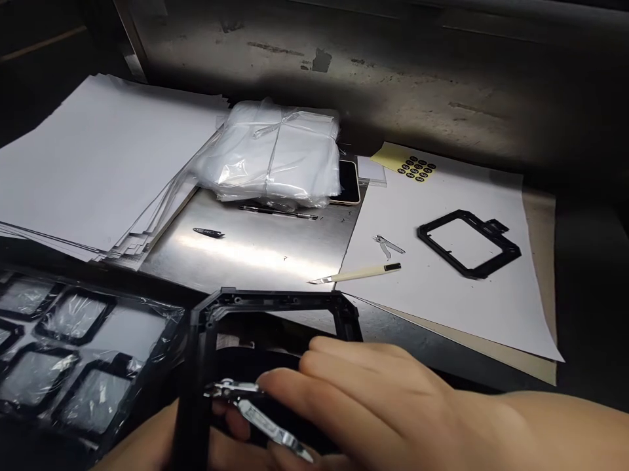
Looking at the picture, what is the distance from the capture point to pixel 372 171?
51.2 cm

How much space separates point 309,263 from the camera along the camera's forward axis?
0.365 m

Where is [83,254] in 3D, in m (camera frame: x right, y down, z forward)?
(-0.330, 0.039, 0.218)

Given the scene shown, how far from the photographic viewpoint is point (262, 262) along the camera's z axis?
33.8 cm

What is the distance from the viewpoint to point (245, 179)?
326mm

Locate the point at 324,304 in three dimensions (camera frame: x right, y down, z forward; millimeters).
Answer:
(6, 78, 189)

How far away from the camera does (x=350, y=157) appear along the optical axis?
0.518 metres

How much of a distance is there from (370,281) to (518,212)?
0.403 meters

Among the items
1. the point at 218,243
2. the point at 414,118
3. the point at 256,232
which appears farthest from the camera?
the point at 414,118

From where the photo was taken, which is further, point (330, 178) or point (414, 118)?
point (414, 118)

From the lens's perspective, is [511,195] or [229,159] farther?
[511,195]

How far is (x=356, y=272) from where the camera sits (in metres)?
0.384

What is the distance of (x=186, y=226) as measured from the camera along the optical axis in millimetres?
323

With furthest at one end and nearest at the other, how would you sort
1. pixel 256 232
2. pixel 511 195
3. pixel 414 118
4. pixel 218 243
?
pixel 511 195, pixel 414 118, pixel 256 232, pixel 218 243

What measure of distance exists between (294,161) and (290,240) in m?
0.182

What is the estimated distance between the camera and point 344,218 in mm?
432

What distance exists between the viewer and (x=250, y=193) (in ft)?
1.123

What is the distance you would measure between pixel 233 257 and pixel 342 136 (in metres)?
0.443

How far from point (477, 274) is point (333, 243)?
0.240 meters

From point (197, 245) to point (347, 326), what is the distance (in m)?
0.262

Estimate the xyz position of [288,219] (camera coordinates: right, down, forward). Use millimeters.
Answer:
(-50, -40, 398)

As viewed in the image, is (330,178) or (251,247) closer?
(251,247)

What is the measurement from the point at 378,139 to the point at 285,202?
34.1 cm
